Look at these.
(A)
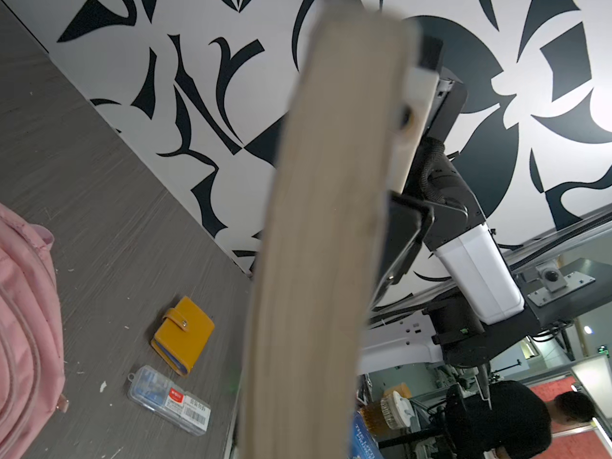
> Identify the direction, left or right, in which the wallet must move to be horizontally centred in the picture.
right
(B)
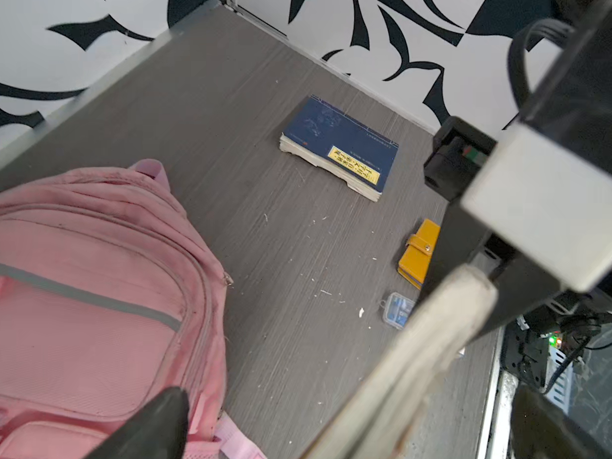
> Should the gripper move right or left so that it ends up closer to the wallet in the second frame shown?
right
